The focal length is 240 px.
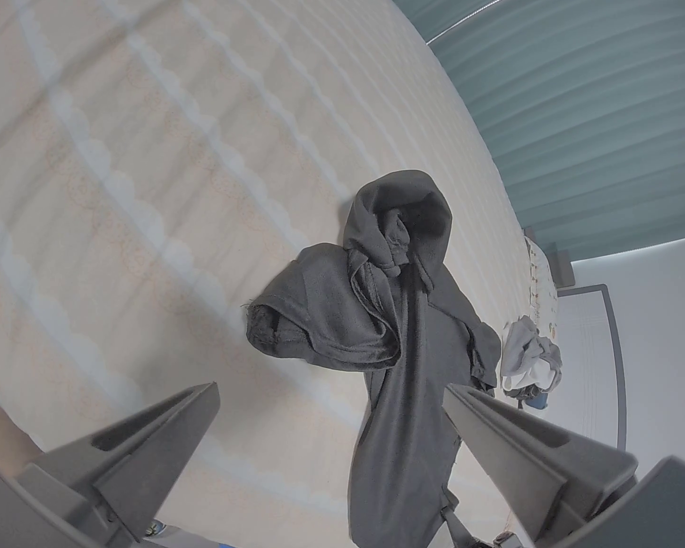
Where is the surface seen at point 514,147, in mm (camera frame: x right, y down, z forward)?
(1033, -744, 1196)

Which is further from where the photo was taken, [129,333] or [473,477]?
[473,477]

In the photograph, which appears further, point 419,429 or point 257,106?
point 419,429

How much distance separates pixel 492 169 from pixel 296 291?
3.760 ft

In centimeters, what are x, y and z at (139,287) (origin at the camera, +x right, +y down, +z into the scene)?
(-11.2, 0.8, 11.0)

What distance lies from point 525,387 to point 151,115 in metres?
0.82

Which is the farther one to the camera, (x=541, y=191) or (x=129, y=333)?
(x=541, y=191)

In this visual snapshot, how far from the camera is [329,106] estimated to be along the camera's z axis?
0.24 meters

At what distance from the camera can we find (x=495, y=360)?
0.40m

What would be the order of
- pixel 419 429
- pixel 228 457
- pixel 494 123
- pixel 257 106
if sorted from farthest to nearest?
pixel 494 123, pixel 419 429, pixel 257 106, pixel 228 457

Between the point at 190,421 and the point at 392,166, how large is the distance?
33.0cm

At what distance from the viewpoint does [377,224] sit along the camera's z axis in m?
0.21

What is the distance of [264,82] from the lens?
186mm

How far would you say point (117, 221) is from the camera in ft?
0.34

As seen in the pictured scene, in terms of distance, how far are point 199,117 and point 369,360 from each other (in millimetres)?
233

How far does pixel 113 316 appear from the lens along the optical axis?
9.8 centimetres

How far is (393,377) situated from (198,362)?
0.18m

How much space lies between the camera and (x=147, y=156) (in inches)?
4.63

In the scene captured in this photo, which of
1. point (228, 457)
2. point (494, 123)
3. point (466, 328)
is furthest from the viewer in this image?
point (494, 123)

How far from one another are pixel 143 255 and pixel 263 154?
11.7cm

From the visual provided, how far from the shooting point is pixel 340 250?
0.20 metres

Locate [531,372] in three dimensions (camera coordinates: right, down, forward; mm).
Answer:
(471, 245, 501)

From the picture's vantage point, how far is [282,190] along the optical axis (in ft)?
0.61
